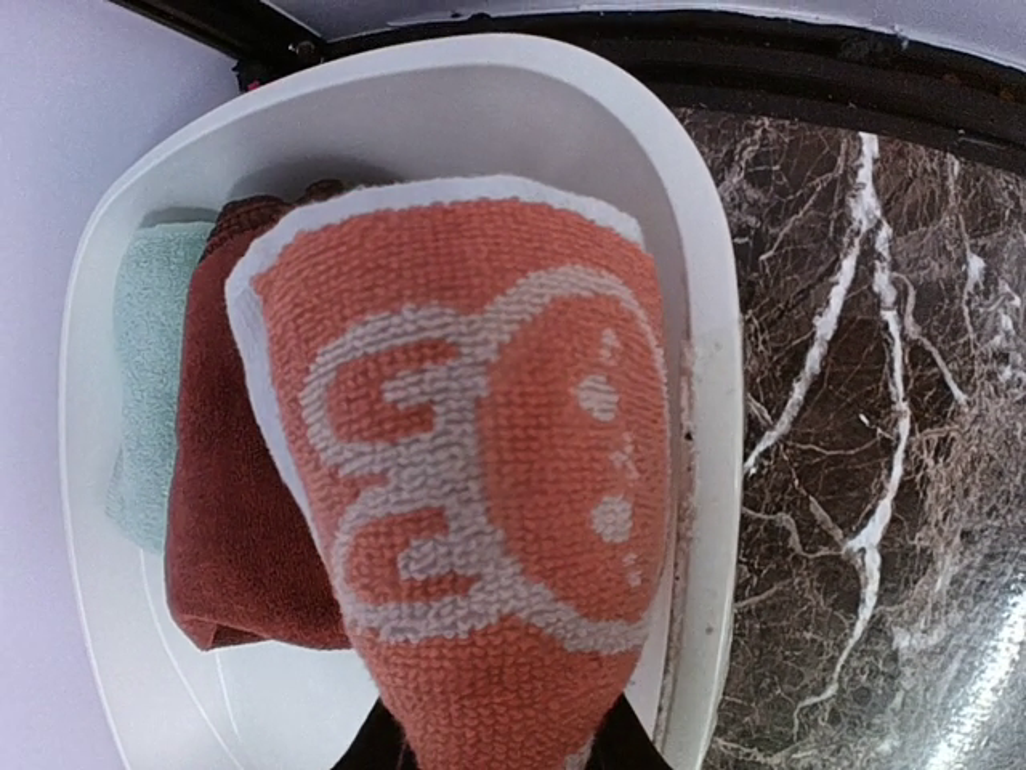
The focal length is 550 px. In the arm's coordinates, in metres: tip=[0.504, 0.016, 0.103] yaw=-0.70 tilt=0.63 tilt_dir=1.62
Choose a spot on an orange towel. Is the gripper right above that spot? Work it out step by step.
Orange towel: at (451, 337)
Where the gripper would land: (619, 545)
Gap right in the image ≈ 0.009 m (measured in the arm's xy plane; from this camera angle, the point appears left of the landing spot)
Gap up in the image ≈ 0.057 m
Image right, in the arm's axes = (cos(yaw), sin(yaw)) = (cos(-0.70), sin(-0.70)) = (0.765, -0.644)
Image up, in the arm's axes = (-sin(yaw), cos(yaw)) = (0.644, 0.765)
Move = gap right × image right + gap up × image up = 0.009 × (0.765, -0.644) + 0.057 × (0.644, 0.765) = (0.044, 0.038) m
Goal = tip + move = (0.504, 0.016) + (0.044, 0.038) = (0.548, 0.054) m
Distance to move = √(0.044² + 0.038²) = 0.058 m
Lined up (within 0.02 m)? 0.058 ≥ 0.02, so no
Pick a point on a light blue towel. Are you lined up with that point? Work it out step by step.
Light blue towel: at (151, 289)
Where the gripper would land: (619, 545)
Gap right in the image ≈ -0.164 m
Gap up in the image ≈ 0.091 m
Image right, in the arm's axes = (cos(yaw), sin(yaw)) = (cos(-0.70), sin(-0.70)) = (0.765, -0.644)
Image up, in the arm's axes = (-sin(yaw), cos(yaw)) = (0.644, 0.765)
Move = gap right × image right + gap up × image up = -0.164 × (0.765, -0.644) + 0.091 × (0.644, 0.765) = (-0.067, 0.175) m
Goal = tip + move = (0.504, 0.016) + (-0.067, 0.175) = (0.437, 0.191) m
Distance to move = √((-0.067)² + 0.175²) = 0.187 m
Lined up (within 0.02 m)? 0.187 ≥ 0.02, so no
